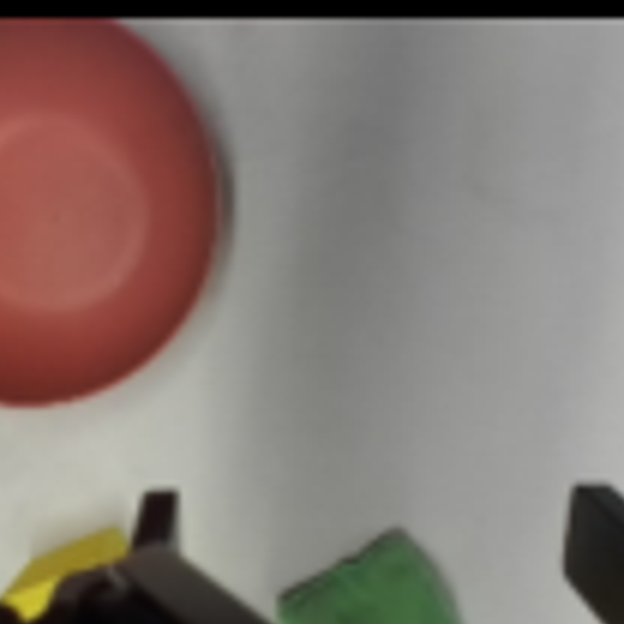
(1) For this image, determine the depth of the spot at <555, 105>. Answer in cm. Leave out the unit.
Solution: 38.5
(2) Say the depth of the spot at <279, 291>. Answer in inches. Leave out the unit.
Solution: 14.8
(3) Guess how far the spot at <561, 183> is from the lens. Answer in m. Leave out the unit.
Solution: 0.386
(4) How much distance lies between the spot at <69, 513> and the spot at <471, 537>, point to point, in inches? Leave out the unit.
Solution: 8.6
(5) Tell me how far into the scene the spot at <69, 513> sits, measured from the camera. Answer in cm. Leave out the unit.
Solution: 37.2
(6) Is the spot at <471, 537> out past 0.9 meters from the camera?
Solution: Nope.
